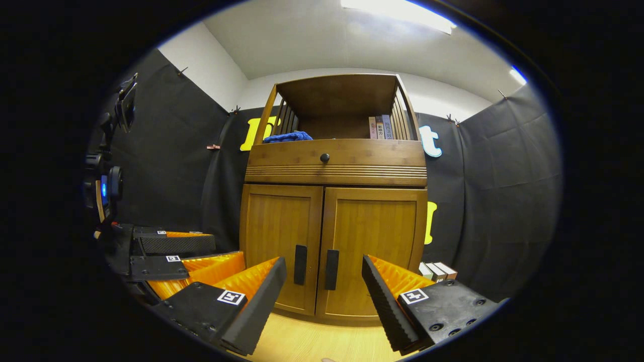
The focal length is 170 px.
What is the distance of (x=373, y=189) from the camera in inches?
15.94

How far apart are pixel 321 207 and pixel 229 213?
820 millimetres

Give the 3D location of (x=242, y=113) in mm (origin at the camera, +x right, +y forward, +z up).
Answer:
(-688, 1127, 689)

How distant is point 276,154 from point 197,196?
82.3cm

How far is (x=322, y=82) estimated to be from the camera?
2.059 ft

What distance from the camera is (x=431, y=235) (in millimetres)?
807

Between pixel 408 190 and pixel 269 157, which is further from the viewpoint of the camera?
pixel 269 157

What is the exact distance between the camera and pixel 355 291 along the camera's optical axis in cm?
36.2

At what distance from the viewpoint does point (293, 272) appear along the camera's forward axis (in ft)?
1.355

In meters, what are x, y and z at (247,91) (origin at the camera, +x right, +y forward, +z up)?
(-1.017, 1.652, 1.416)

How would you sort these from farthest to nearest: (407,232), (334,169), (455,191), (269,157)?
(455,191), (269,157), (334,169), (407,232)

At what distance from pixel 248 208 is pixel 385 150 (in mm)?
466

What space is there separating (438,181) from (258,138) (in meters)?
1.053

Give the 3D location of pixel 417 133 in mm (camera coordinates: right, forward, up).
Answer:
(291, 416, 180)

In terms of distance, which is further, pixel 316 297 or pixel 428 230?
pixel 428 230

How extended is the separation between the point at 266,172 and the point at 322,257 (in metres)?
0.335

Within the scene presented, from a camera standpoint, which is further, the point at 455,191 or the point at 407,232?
the point at 455,191

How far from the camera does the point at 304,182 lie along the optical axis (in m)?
0.453

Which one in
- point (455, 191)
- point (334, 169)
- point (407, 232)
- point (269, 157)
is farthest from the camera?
point (455, 191)

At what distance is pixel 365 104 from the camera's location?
0.756 meters

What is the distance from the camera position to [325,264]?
0.396 m

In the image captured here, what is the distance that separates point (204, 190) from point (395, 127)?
1.298 m

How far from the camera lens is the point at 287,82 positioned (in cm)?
63.3
